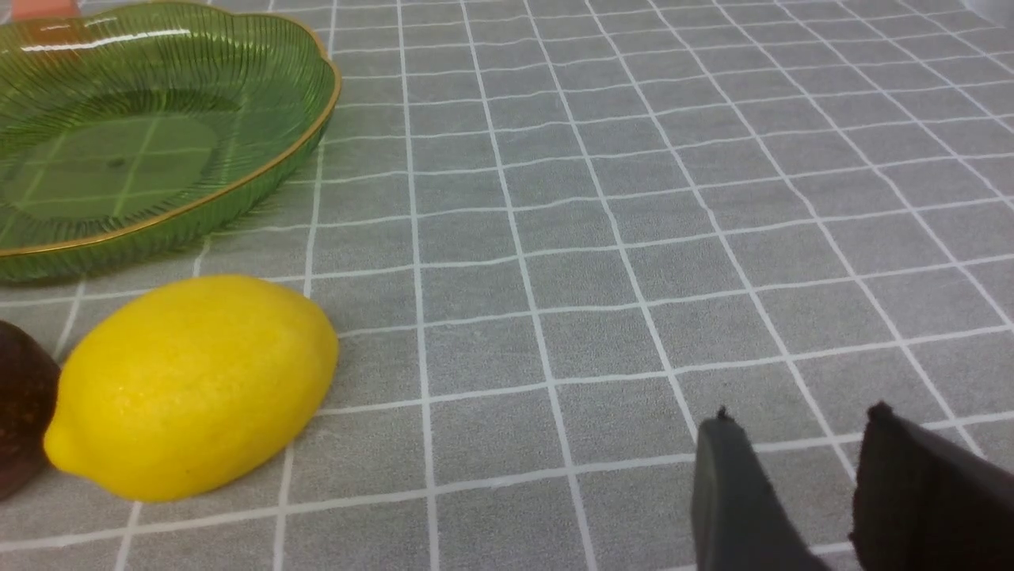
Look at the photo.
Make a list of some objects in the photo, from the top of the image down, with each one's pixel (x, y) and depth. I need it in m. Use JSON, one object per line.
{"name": "green glass plate", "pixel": [128, 134], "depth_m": 0.409}
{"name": "dark brown round fruit", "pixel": [29, 376], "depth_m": 0.233}
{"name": "yellow lemon", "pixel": [190, 386], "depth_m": 0.211}

